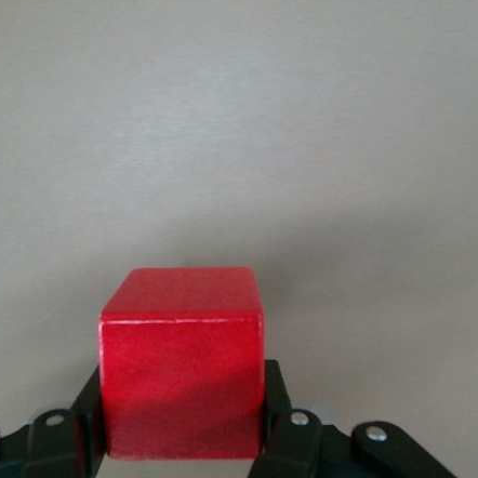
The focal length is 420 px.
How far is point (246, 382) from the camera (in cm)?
11.2
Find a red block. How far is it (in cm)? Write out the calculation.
Pixel: (181, 331)
Endpoints: (100, 364), (263, 362)
Size in the image = √((263 − 100)² + (364 − 362)²) = 163 px
Physical size ≈ 4.4 cm
Distance from the camera = focal length × physical size / size in the image = 420 × 4.4 / 163 = 11.3 cm
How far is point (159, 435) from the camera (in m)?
0.12
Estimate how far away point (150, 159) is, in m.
0.23
